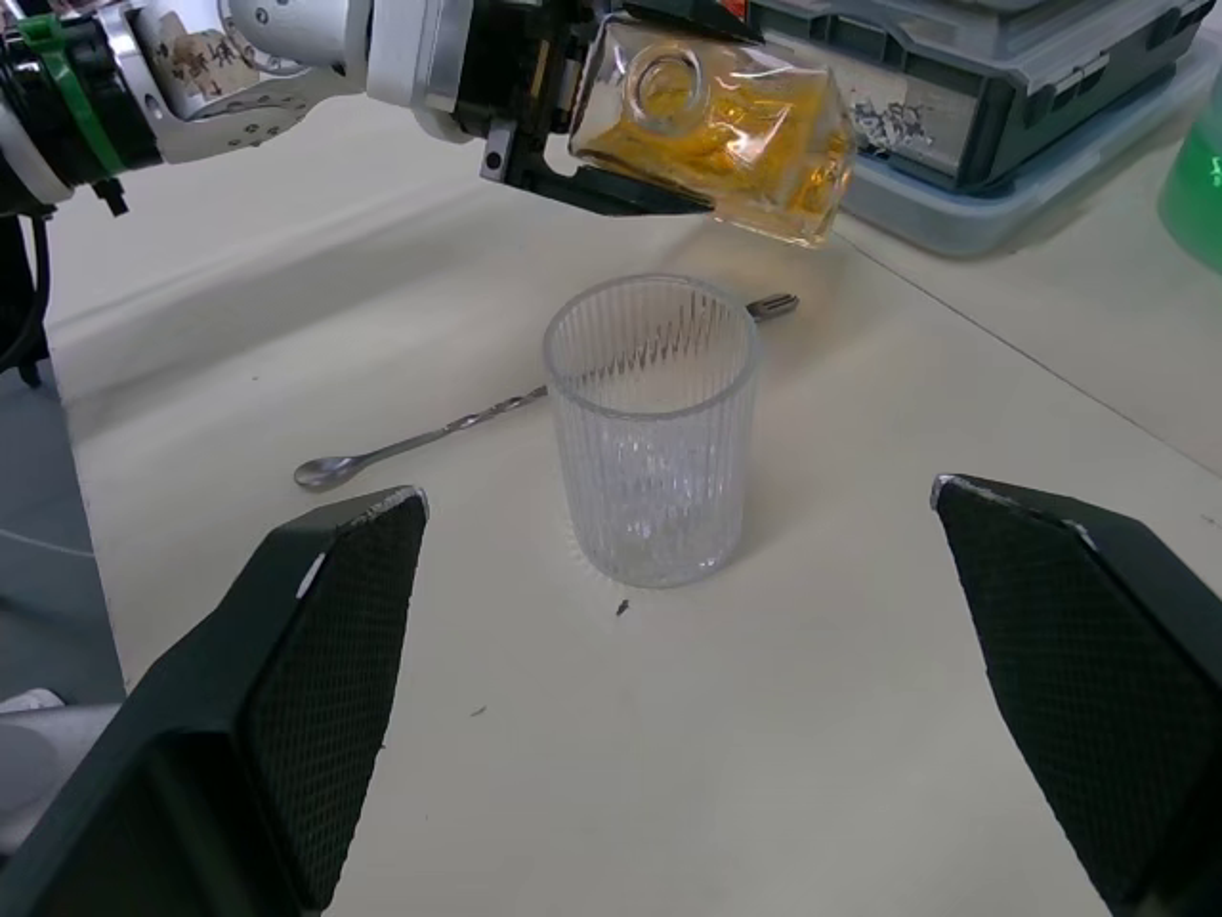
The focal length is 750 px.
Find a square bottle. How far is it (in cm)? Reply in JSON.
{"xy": [716, 125], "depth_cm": 23.6}
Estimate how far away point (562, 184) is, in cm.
27.3
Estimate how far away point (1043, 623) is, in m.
0.079
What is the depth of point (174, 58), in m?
0.279
